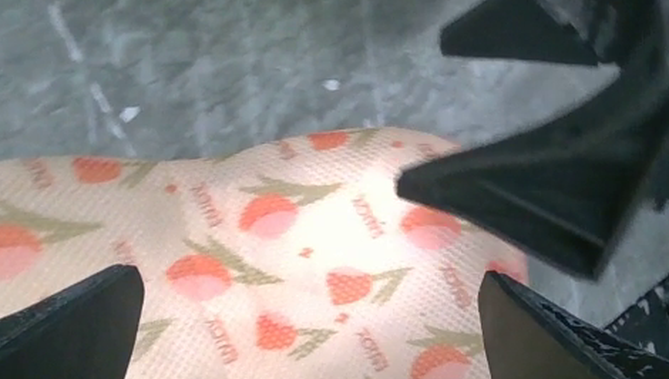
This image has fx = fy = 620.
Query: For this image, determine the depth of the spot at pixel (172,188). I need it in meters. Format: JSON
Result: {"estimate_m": 0.290}
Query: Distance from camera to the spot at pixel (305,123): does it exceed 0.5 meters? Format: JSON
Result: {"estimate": false}
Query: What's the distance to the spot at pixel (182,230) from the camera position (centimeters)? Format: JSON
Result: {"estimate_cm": 28.6}
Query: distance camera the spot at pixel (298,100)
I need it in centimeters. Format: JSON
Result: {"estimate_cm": 34.3}
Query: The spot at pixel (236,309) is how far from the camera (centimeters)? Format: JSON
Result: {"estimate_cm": 28.2}
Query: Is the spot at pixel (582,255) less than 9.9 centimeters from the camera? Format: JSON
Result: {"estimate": false}
